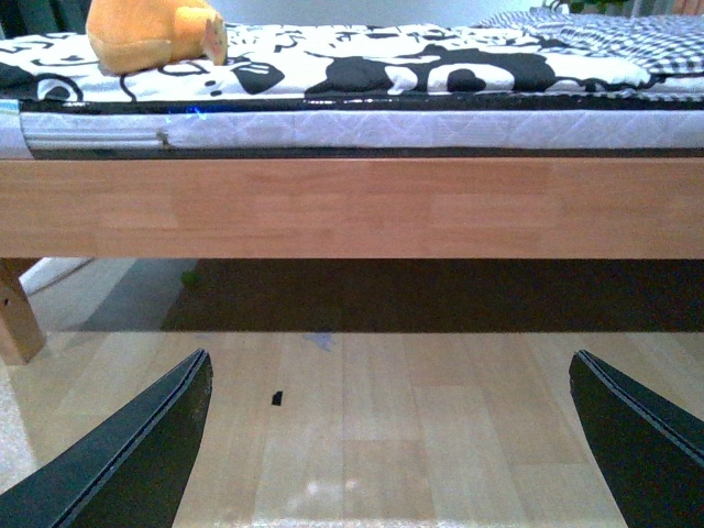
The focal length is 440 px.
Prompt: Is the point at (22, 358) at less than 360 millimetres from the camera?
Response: No

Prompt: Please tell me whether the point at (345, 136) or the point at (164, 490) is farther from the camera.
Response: The point at (345, 136)

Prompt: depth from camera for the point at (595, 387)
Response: Roughly 90 millimetres

